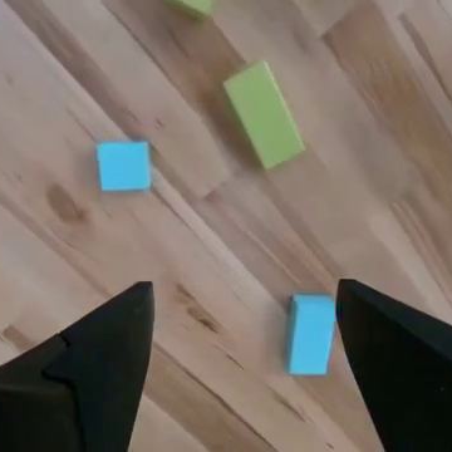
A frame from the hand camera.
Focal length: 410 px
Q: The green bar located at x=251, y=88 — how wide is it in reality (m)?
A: 0.028
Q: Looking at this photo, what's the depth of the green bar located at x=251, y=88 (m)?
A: 0.247
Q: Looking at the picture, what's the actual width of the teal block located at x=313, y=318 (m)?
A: 0.031
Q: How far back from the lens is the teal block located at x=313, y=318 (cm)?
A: 29.7
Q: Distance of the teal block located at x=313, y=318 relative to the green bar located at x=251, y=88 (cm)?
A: 16.6
